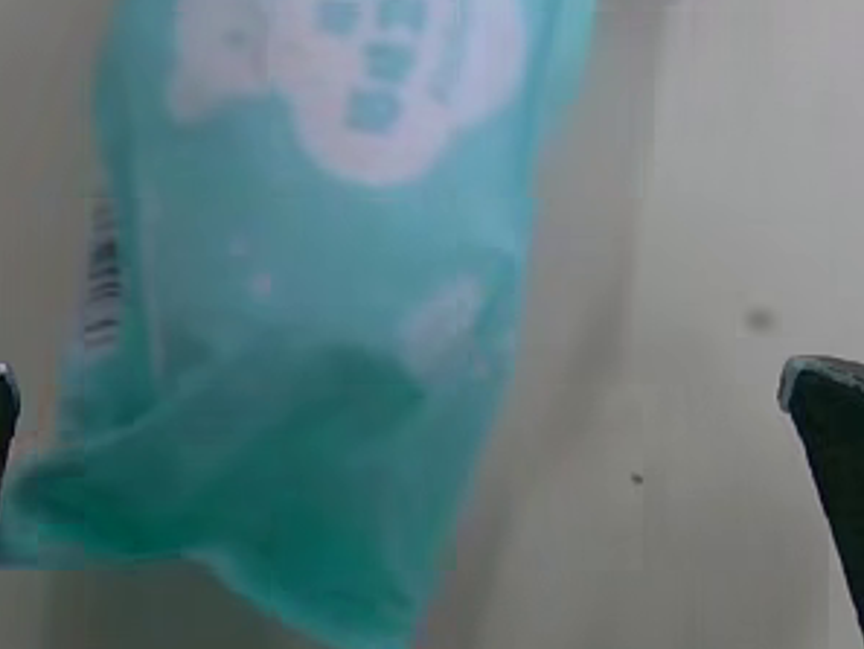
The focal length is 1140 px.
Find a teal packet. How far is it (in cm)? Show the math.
Pixel: (344, 53)
Endpoints: (96, 111), (531, 215)
Apparent size = √((531 − 96)² + (215 − 111)²) = 447 px
Real size ≈ 4.5 cm
Depth = focal length × real size ÷ apparent size = 1140 × 4.5 ÷ 447 = 11.5 cm
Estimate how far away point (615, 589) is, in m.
0.108
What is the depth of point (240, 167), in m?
0.105
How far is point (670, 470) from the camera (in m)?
0.112
